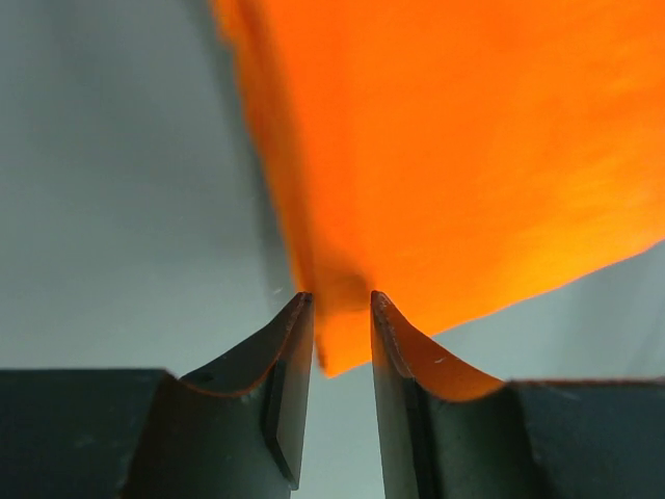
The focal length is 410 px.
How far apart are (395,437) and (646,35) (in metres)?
0.18

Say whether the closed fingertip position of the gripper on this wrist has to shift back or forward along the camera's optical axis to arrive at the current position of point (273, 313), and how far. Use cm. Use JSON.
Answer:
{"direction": "forward", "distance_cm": 3.4}

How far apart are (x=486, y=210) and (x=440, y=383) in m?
0.10

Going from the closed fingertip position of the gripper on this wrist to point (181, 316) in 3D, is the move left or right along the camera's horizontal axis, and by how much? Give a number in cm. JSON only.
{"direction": "left", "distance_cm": 6.5}

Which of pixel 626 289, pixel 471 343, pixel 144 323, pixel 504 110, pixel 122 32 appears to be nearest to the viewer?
pixel 122 32

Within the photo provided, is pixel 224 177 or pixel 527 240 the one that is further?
pixel 527 240

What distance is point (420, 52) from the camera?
0.12 metres

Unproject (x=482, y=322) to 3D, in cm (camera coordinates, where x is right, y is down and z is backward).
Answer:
(8.9, 4.5, -24.9)

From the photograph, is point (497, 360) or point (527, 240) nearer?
point (527, 240)

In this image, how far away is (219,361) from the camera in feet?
0.28

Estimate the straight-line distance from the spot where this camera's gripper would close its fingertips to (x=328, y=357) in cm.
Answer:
2.8

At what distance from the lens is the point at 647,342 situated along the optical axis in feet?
1.19

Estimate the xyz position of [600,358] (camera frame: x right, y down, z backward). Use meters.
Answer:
(0.222, 0.091, -0.340)

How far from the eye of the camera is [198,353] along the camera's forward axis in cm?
17.8

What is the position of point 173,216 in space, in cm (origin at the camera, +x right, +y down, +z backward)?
(-5.9, -1.2, -14.5)

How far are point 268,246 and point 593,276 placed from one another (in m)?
0.23

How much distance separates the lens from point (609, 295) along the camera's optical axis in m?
0.30

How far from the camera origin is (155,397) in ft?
0.11

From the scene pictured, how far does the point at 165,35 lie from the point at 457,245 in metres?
0.12

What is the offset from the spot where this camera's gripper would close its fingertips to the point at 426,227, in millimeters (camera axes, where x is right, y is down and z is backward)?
(32, -28, -1)

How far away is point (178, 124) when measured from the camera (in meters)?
0.13

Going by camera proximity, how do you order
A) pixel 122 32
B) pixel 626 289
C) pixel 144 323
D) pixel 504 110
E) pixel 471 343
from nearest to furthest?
pixel 122 32, pixel 504 110, pixel 144 323, pixel 471 343, pixel 626 289

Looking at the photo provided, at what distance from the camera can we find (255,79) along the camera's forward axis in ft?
0.39

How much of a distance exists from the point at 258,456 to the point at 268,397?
1.1 cm

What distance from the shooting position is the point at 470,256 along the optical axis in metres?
0.17

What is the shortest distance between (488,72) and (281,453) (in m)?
0.13

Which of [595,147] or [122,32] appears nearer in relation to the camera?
[122,32]
